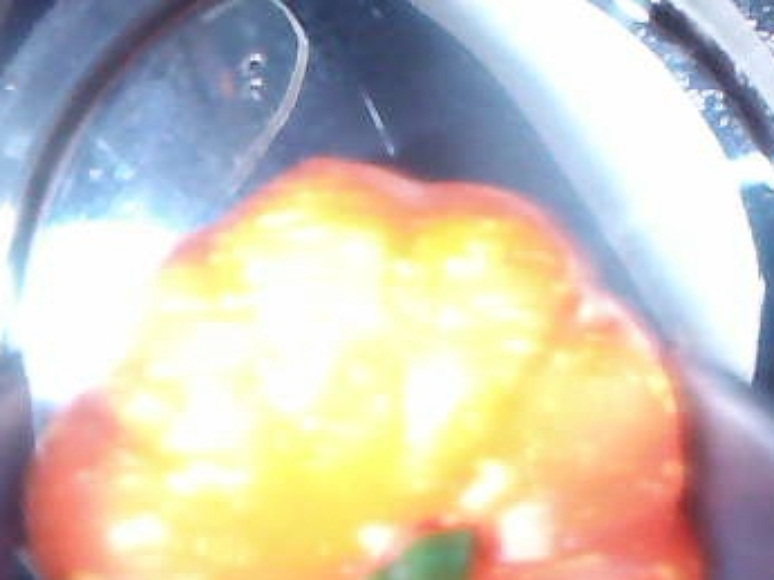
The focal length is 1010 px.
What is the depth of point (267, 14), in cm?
17.2
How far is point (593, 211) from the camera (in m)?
0.17
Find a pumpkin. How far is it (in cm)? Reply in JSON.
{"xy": [363, 473], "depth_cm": 9.4}
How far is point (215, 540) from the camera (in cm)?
8.3
